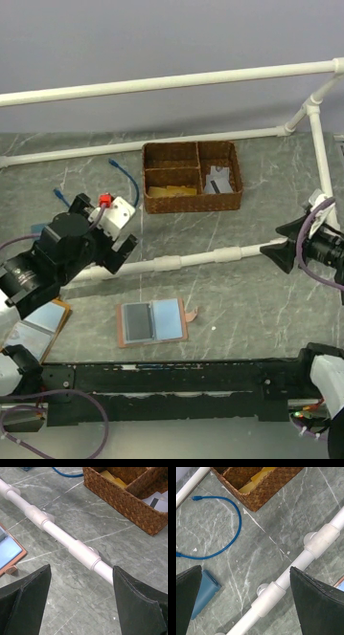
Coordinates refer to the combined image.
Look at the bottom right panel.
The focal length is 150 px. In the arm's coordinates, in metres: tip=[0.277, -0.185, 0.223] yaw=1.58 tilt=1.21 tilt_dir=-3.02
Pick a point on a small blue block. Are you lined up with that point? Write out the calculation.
Small blue block: at (206, 593)
Spot straight below the gripper: (271, 583)
Gap right in the picture ≈ -0.162 m
Gap up in the picture ≈ -0.015 m
Picture right, in the arm's axes = (cos(yaw), sin(yaw)) = (cos(1.58), sin(1.58)) = (-0.009, 1.000)
Picture up, in the arm's axes = (-sin(yaw), cos(yaw)) = (-1.000, -0.009)
Move = gap right × picture right + gap up × picture up = -0.162 × (-0.009, 1.000) + (-0.015) × (-1.000, -0.009) = (0.016, -0.162) m
Target = tip + move = (0.277, -0.185) + (0.016, -0.162) = (0.293, -0.347) m
Distance to move = √(0.016² + (-0.162)²) = 0.163 m
Lined up (within 0.02 m)? 0.163 ≥ 0.02, so no
